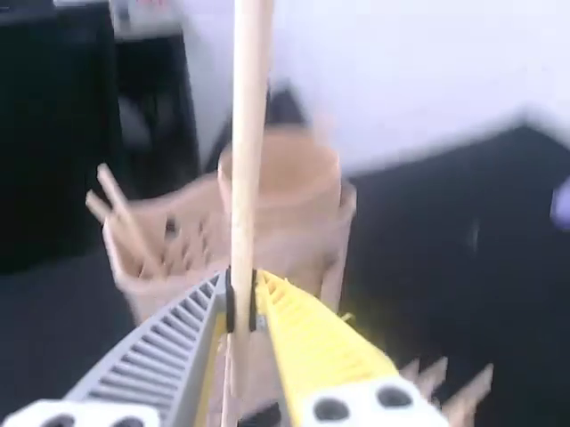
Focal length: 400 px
- Camera-to-pixel <362, 28> range? Report lengths in cm. Reply in plain English.
- Approximately 88.7 centimetres.
- Camera-to-pixel <107, 277> range? Report lengths in cm. Reply in plain English.
- Approximately 44.3 centimetres.
- Camera-to-pixel <247, 149> range? Report lengths in cm. Reply in plain English.
- Approximately 11.1 centimetres.
- Camera-to-pixel <378, 266> range? Report lengths in cm. Reply in plain English.
- Approximately 45.1 centimetres.
- Camera-to-pixel <114, 122> range? Report lengths in cm. Reply in plain English.
- Approximately 65.1 centimetres.
- Camera-to-pixel <489, 170> range? Report lengths in cm. Reply in plain English.
- Approximately 60.3 centimetres.
- Give me the range from the camera to pixel <467, 413>. Report lengths in cm. Reply in plain English.
- Its depth is about 31.8 centimetres.
- Could you work out the distance between pixel <378, 266> and pixel <107, 277>? Report lengths in cm. Reply in plain English.
- My estimate is 29.8 centimetres.
